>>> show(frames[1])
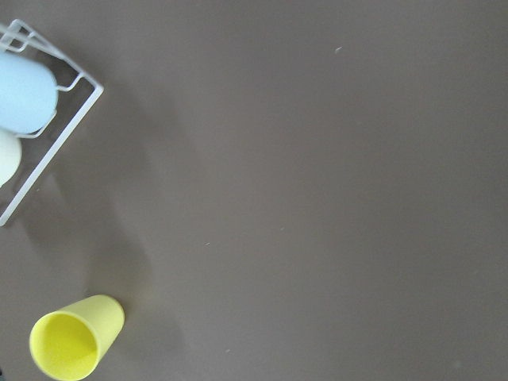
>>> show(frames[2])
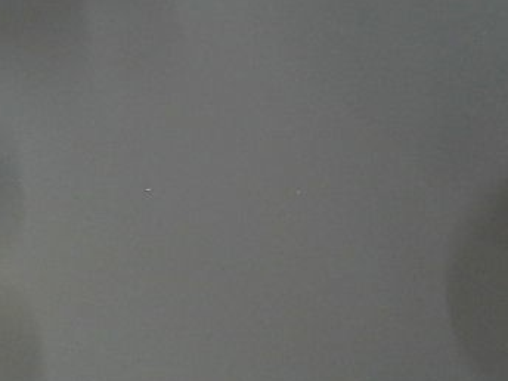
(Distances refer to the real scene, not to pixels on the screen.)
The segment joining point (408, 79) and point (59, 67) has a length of 8 inches.
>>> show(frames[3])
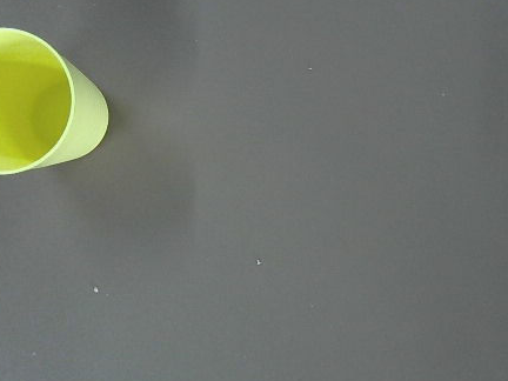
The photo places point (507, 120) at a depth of 14 inches.
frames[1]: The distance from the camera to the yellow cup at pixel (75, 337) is 17 inches.
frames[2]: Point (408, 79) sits 17 inches from the camera.
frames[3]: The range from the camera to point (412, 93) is 14 inches.
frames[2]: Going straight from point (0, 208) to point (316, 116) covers 8 inches.
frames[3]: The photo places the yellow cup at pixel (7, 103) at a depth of 14 inches.
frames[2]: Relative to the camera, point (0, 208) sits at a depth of 16 inches.
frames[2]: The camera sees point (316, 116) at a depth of 16 inches.
